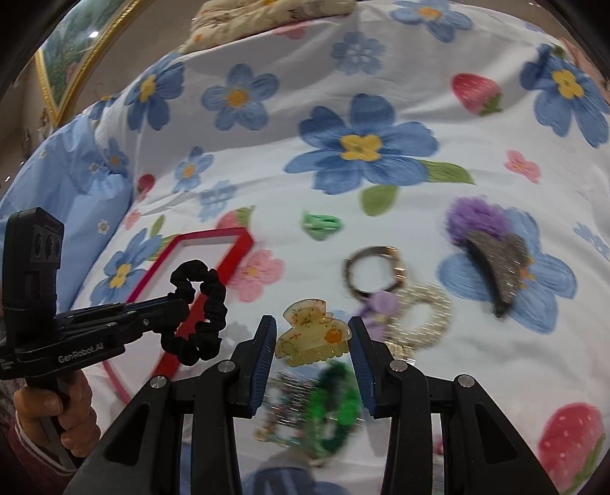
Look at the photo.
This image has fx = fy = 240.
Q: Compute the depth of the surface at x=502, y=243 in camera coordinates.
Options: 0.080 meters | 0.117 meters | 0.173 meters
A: 0.173 meters
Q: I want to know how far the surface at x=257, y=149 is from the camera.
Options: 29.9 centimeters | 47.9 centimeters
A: 47.9 centimeters
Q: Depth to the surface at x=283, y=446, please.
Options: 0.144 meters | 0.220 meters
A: 0.144 meters
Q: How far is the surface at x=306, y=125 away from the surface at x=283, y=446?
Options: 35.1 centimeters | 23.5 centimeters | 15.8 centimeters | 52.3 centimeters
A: 52.3 centimeters
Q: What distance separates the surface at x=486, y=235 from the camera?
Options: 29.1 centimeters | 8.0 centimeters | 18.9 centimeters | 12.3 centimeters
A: 18.9 centimeters
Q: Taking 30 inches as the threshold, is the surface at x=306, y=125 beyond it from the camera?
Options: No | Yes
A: No
